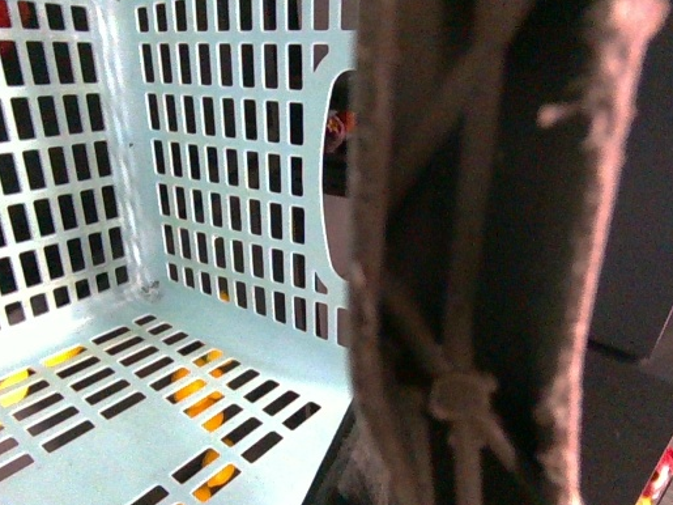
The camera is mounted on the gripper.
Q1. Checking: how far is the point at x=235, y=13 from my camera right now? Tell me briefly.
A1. The distance from the camera to the point at x=235, y=13 is 265 mm.

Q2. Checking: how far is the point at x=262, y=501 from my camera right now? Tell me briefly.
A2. The distance from the camera to the point at x=262, y=501 is 224 mm.

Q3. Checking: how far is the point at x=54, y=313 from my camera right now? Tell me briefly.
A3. The distance from the camera to the point at x=54, y=313 is 319 mm.

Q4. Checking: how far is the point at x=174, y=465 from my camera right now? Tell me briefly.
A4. The distance from the camera to the point at x=174, y=465 is 240 mm.

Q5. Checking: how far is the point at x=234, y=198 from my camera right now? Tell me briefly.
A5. The distance from the camera to the point at x=234, y=198 is 302 mm.

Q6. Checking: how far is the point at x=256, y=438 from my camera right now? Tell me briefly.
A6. The distance from the camera to the point at x=256, y=438 is 255 mm.

